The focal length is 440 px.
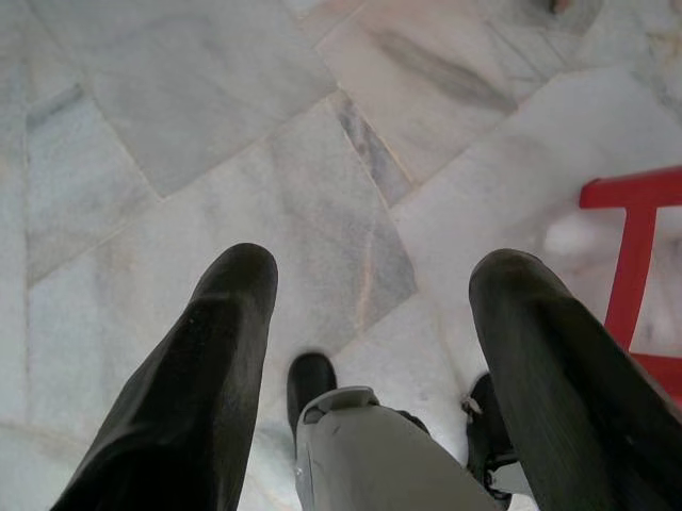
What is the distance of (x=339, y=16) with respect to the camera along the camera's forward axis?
0.670 metres

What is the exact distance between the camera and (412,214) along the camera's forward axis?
0.659 m

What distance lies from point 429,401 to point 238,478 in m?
0.606

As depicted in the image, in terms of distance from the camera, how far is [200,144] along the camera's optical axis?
63.5 centimetres

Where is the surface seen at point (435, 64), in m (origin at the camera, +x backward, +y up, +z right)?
(-0.683, 0.299, 0.143)

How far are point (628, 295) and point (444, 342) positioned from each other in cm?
24.7

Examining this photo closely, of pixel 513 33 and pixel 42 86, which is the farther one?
pixel 513 33

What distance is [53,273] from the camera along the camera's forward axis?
60.2 cm

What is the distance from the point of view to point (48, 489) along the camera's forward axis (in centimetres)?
57.7

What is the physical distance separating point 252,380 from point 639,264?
2.044 ft

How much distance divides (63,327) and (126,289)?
0.097 m

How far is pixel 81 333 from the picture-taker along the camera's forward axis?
59.9 centimetres

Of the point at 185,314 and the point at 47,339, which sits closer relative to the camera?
the point at 185,314

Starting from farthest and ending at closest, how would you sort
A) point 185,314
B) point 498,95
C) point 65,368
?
point 498,95, point 65,368, point 185,314

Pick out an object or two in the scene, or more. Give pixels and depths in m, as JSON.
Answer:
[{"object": "marble floor", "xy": [214, 127], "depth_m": 0.638}, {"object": "red stool", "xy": [635, 233], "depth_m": 0.577}]

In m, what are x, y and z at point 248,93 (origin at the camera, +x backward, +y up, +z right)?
(-0.647, 0.240, -0.142)

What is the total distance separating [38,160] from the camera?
0.612 m

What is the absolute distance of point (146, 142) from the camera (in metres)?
0.628
